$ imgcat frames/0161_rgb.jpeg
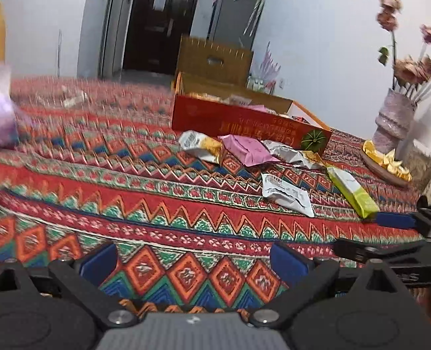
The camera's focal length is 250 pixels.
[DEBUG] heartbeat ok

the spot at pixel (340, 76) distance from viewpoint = 120.1 cm
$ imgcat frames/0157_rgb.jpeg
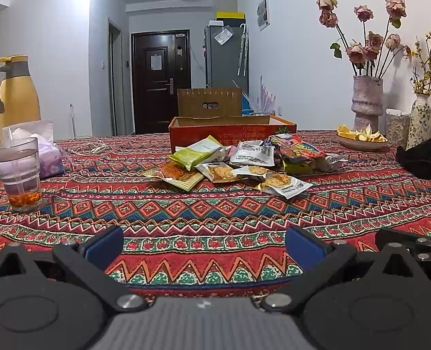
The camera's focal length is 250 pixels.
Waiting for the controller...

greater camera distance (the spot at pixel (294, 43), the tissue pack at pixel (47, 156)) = the spot at pixel (294, 43)
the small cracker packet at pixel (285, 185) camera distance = 38.9 cm
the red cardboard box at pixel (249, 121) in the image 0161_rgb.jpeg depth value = 44.6 cm
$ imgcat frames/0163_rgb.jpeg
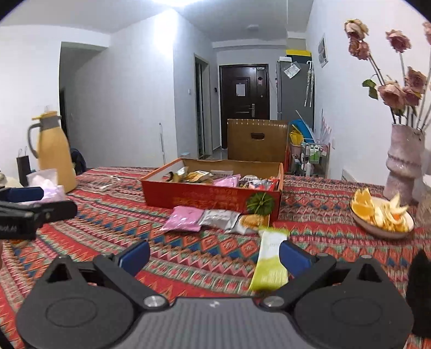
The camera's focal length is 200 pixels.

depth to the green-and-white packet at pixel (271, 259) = 26.0 cm
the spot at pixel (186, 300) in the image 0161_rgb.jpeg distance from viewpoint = 17.5 cm
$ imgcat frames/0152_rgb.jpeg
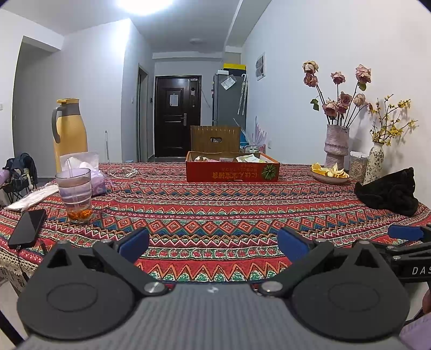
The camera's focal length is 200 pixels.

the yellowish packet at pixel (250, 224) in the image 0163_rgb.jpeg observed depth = 36.8 cm
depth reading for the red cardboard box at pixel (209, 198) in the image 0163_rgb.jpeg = 42.5 cm
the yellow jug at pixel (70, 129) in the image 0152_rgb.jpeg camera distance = 54.7 cm
